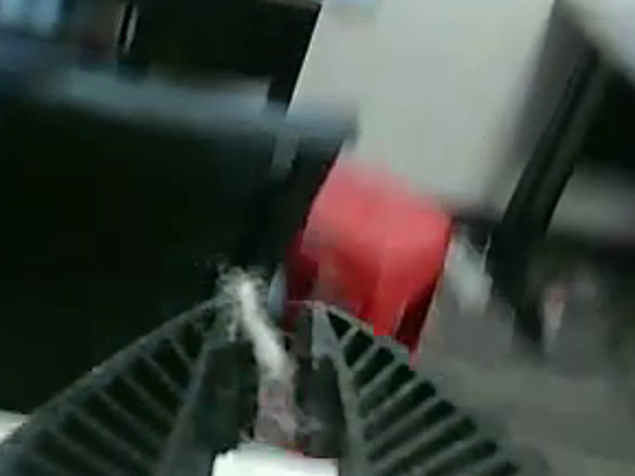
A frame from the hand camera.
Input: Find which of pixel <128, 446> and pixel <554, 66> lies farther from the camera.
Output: Pixel <554, 66>.
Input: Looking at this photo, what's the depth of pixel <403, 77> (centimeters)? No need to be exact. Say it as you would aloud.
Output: Two hundred fifty centimetres.
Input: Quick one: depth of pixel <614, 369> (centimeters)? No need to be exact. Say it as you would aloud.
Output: Two hundred thirty-eight centimetres.
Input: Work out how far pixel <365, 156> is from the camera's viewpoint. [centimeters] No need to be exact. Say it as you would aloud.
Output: Two hundred sixty-two centimetres.
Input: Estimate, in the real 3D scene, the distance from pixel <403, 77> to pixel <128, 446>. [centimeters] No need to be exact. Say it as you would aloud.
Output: Two hundred forty-five centimetres.
